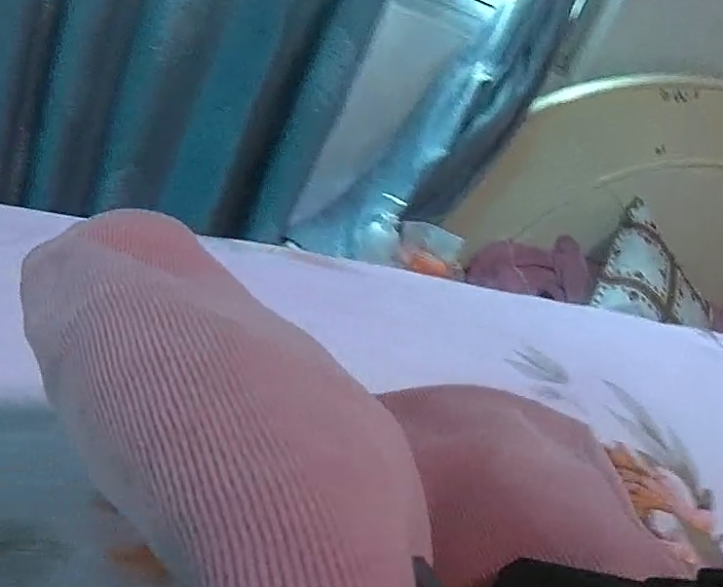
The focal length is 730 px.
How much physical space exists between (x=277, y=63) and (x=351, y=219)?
0.352 m

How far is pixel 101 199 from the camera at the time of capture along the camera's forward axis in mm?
1322

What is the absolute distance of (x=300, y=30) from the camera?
4.079ft

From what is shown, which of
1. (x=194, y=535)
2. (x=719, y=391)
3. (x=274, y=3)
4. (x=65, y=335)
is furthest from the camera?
(x=274, y=3)

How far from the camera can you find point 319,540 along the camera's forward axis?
0.112 m

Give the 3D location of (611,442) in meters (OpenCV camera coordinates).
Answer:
(0.197, 0.112, 0.537)

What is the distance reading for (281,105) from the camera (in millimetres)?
1310

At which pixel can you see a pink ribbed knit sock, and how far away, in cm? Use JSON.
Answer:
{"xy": [229, 439], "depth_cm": 12.5}

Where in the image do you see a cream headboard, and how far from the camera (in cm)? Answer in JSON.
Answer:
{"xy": [706, 177], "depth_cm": 170.7}

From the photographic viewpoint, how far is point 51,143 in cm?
122.4

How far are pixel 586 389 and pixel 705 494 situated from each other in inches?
5.36

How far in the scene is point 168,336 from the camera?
14.4cm

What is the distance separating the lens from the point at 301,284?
1.767 feet

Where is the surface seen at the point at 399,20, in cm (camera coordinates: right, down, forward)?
(8.0, -55.4, 139.3)

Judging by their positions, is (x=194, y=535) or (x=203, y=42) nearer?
(x=194, y=535)

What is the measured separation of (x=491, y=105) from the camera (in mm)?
1407

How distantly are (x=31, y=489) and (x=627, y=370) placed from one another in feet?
1.766

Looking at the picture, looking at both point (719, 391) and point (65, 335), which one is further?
point (719, 391)

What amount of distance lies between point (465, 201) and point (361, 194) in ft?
0.809
